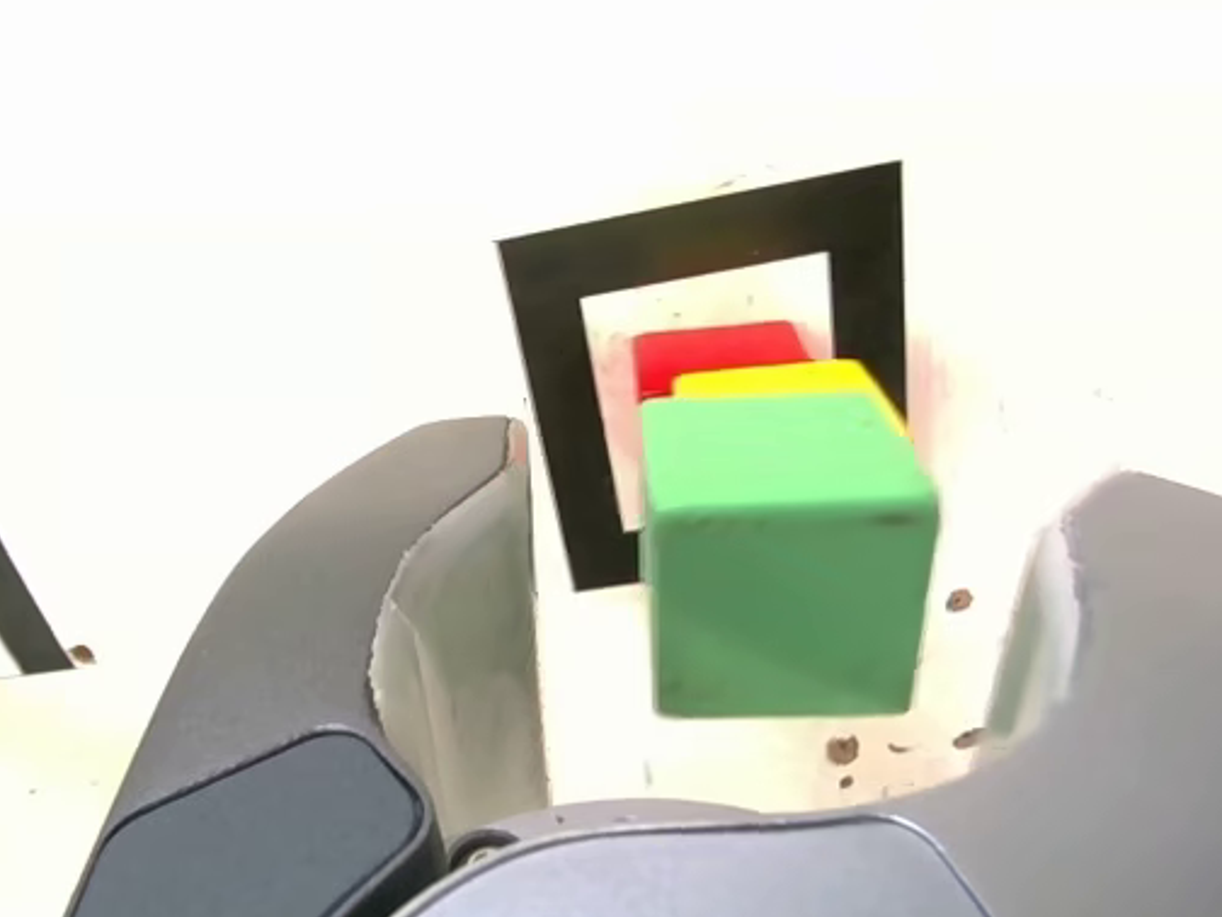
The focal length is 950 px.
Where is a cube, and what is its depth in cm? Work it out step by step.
Pixel: (667, 355)
Edges: (637, 369), (795, 333)
Span in pixels = √((795 − 637)² + (369 − 333)²) = 162 px
True span ≈ 4.1 cm
Depth = focal length × true span / span in pixels = 950 × 4.1 / 162 = 24.0 cm
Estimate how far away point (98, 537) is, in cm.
28.6
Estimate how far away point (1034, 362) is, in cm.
24.2
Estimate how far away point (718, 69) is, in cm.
21.3
